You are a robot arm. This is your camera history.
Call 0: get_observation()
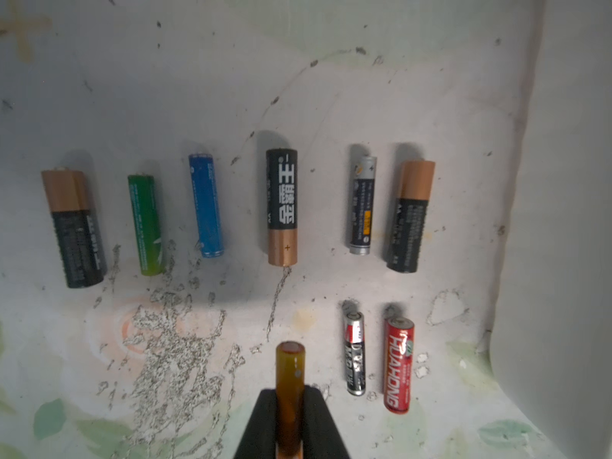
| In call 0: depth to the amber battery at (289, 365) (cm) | 7.9 |
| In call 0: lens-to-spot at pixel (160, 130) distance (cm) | 11.5 |
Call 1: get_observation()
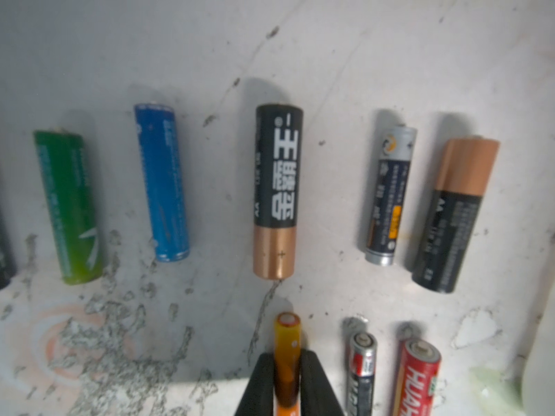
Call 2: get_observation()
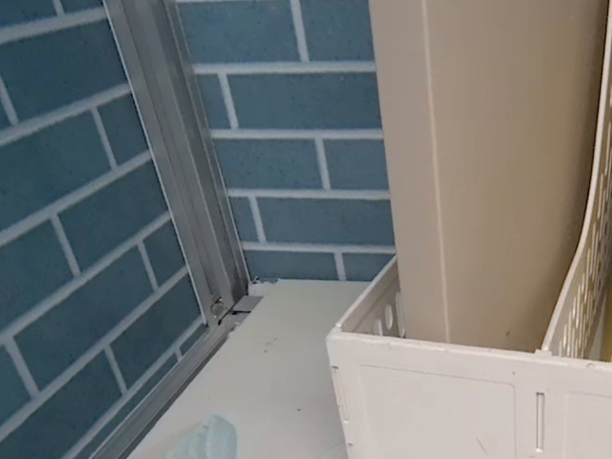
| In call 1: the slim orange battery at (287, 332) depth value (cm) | 8.0 |
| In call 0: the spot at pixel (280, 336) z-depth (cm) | 13.7 |
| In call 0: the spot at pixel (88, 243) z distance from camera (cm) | 11.0 |
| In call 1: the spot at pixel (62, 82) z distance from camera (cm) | 7.2 |
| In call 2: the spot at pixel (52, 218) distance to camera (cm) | 44.4 |
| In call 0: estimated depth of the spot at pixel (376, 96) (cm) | 12.4 |
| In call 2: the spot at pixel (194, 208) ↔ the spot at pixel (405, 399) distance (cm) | 32.7 |
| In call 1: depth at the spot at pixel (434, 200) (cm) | 7.8 |
